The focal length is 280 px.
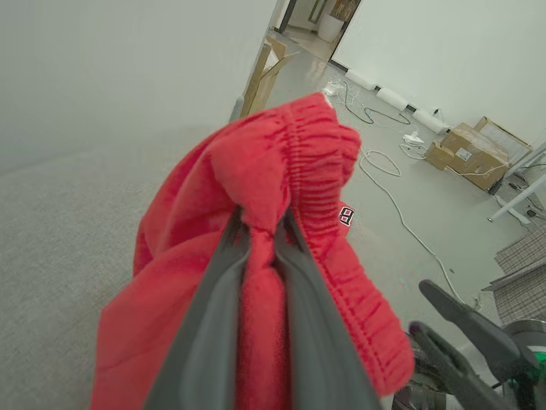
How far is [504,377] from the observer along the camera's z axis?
185 millimetres

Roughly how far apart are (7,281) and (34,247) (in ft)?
0.128

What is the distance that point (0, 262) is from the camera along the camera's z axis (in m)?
0.220

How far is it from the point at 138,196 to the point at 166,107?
0.519 metres

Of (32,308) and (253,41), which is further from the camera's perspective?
(253,41)

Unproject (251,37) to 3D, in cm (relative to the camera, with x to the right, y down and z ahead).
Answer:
(-7.1, -55.2, 88.7)

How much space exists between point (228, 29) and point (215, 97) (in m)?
0.221

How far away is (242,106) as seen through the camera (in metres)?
1.147

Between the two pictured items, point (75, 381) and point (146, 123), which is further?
point (146, 123)

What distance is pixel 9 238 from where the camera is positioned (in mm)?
238

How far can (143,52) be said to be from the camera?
23.49 inches

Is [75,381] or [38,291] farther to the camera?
[38,291]

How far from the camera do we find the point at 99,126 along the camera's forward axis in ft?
1.993

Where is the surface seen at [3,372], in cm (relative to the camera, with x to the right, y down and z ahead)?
(-18.5, 11.5, 17.1)

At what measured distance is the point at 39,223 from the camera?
0.263 meters

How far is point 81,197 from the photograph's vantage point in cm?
30.8

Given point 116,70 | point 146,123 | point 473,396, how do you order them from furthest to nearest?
point 146,123, point 116,70, point 473,396

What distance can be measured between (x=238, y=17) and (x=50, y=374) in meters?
0.901

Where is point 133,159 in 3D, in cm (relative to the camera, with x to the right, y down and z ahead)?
(-20.8, -6.8, 39.8)

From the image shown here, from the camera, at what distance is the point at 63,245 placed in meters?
0.256

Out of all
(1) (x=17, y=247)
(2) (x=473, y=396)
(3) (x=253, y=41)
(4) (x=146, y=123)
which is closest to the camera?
(2) (x=473, y=396)

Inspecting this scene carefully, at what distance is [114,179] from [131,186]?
0.96 inches

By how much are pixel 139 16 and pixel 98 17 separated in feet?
0.446
